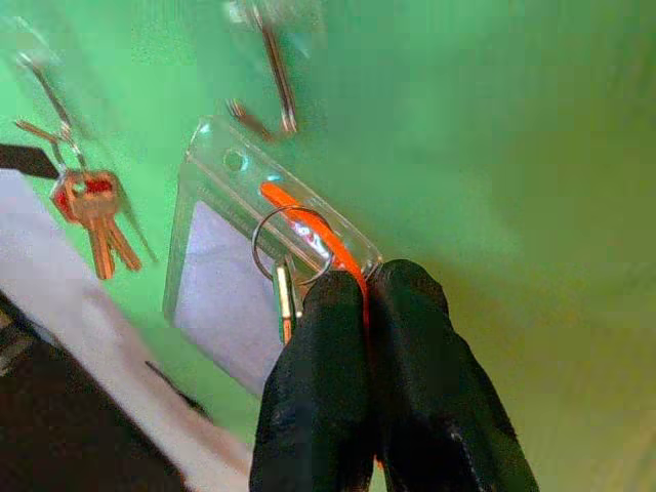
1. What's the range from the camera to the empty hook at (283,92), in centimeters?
10.1 centimeters
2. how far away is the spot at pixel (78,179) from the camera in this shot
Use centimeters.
17.5 centimeters
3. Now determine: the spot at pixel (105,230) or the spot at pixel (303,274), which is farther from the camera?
The spot at pixel (105,230)
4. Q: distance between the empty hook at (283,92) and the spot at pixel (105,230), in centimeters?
12.9 centimeters
